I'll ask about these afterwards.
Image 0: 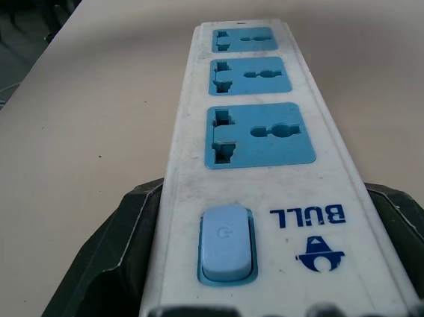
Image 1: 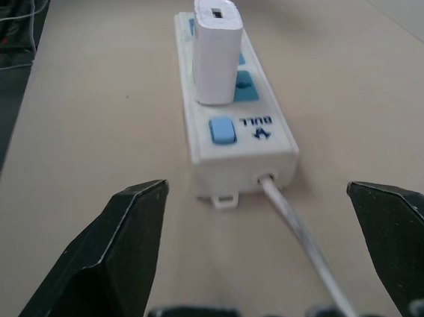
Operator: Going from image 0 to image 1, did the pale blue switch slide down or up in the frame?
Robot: Up
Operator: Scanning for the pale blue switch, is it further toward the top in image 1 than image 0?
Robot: Yes
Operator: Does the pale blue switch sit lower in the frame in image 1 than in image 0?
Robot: No
